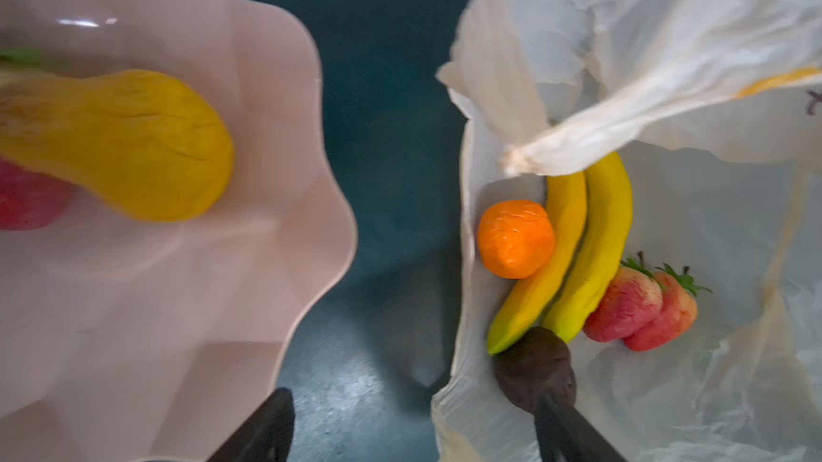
Input: Approaching the speckled yellow-orange pear to sweep it apart from the red strawberry at pixel column 672, row 323: come at it from the left or right, in camera terms?
(1) left (2) right
Output: 2
Input: With a horizontal ruler's zero at the left edge of the photo, which has the smaller reading, the speckled yellow-orange pear or the red strawberry at pixel column 672, row 323?
(1) the red strawberry (2) the speckled yellow-orange pear
Output: 2
Input: Cropping away the lower part of the picture bit by bit, which of the red strawberry at pixel column 672, row 323 or the speckled yellow-orange pear is the last to remain?
(1) the red strawberry (2) the speckled yellow-orange pear
Output: 2
Input: If a horizontal line swept up the image from its bottom edge, which would it touch first, the red strawberry at pixel column 672, row 323 or the speckled yellow-orange pear?
(1) the speckled yellow-orange pear (2) the red strawberry
Output: 2
